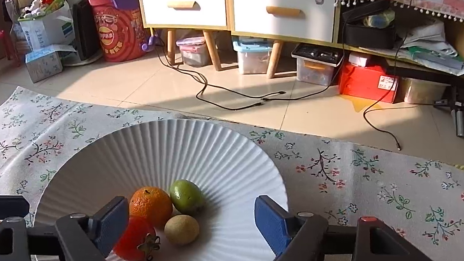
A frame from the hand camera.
If the camera turned away from the white ribbed plate at column 158, row 152 by mistake, from which edge of the view would the white ribbed plate at column 158, row 152 leave, left or right?
A) left B) right

A) left

If this photo were cut into a left photo and a right photo, which one, left or right, would the white ribbed plate at column 158, row 152 mostly be missing from?
A) right B) left

A) right

